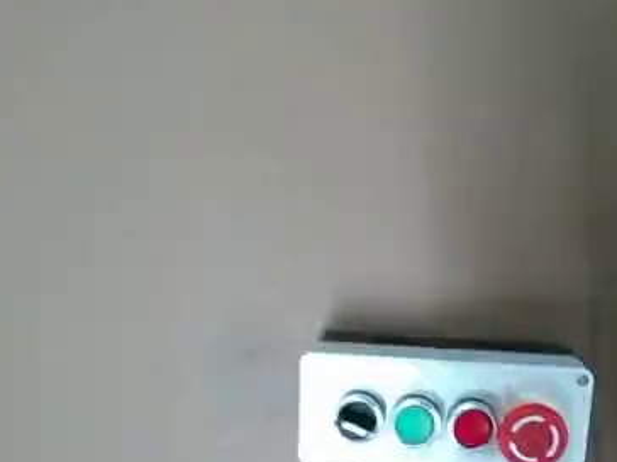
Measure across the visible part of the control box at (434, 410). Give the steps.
True size ≈ 16.9 cm
Edge pixels: (300, 404), (589, 419)
Size in the image = √((589 - 300)² + (419 - 404)²) = 289 px
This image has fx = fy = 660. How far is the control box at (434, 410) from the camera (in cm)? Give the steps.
Distance from the camera = focal length × true size / size in the image = 660 × 16.9 / 289 = 38.6 cm
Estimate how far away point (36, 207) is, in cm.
43.8
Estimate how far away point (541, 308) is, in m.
0.44
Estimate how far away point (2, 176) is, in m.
0.43
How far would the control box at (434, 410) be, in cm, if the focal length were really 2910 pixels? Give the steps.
Distance from the camera = focal length × true size / size in the image = 2910 × 16.9 / 289 = 170.2 cm
